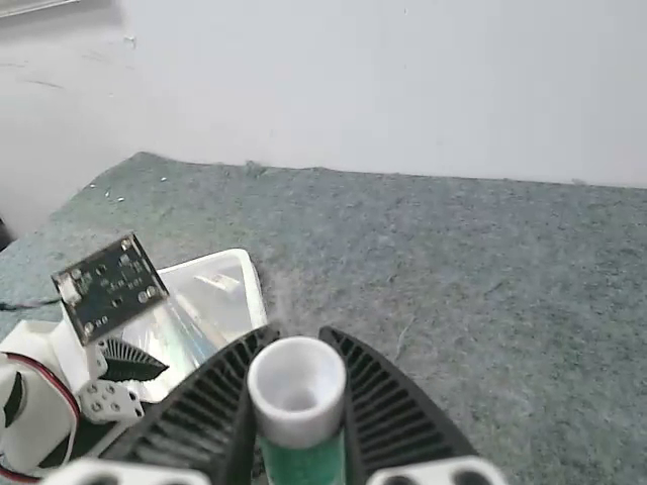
please estimate depth for pixel (x=627, y=92)
Round it. Tell me briefly. -> 43 cm, roughly.
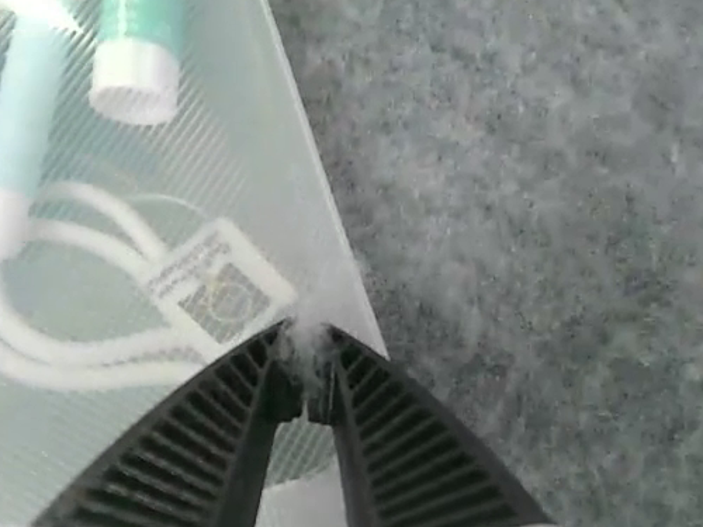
please estimate depth for pixel (x=395, y=27)
Round it. Tell me briefly. -> 19 cm, roughly.
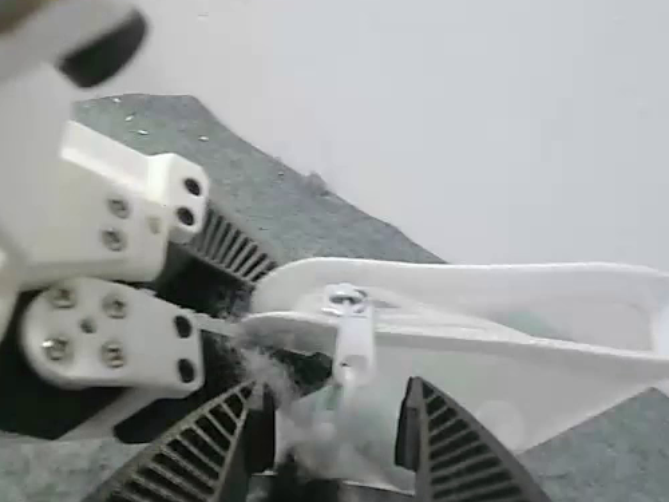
please estimate depth for pixel (x=167, y=138)
Round it. Tell me briefly. -> 65 cm, roughly.
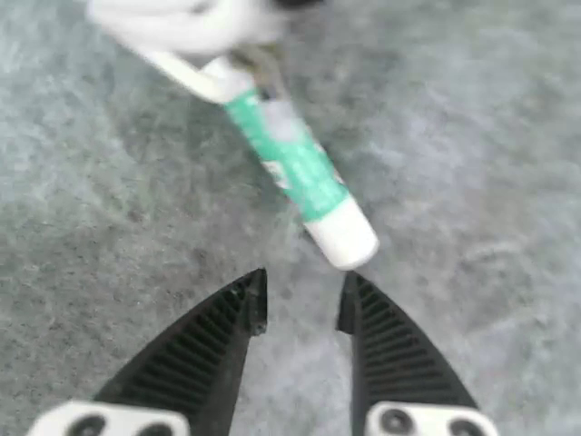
please estimate depth for pixel (x=383, y=255)
Round it. Tell me briefly. -> 17 cm, roughly.
